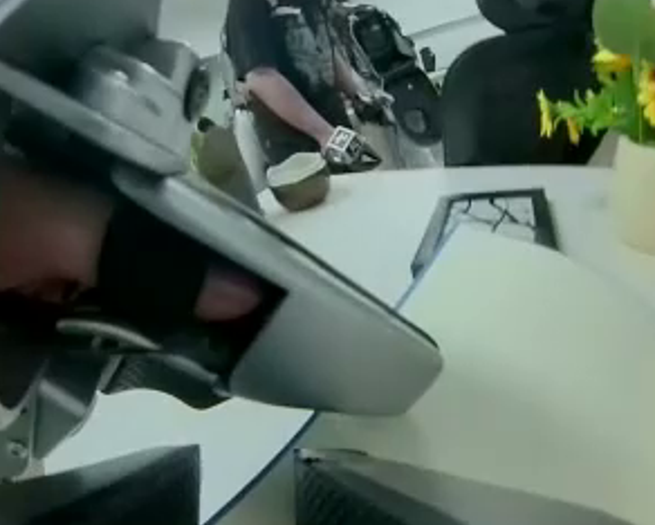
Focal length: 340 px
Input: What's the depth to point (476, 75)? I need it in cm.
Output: 38.3 cm
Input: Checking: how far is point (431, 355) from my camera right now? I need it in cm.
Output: 11.3 cm
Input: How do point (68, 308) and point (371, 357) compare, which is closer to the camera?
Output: point (68, 308)
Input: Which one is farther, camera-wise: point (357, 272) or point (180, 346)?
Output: point (357, 272)
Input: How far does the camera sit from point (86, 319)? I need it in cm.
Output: 6.8 cm
